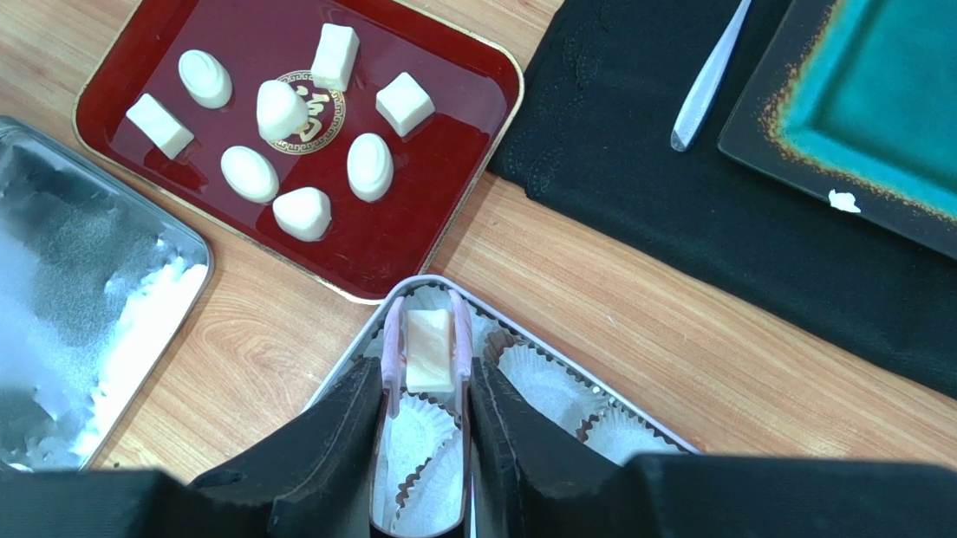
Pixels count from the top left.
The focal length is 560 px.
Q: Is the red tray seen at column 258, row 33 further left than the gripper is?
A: yes
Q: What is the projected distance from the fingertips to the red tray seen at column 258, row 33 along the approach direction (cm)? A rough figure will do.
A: 28
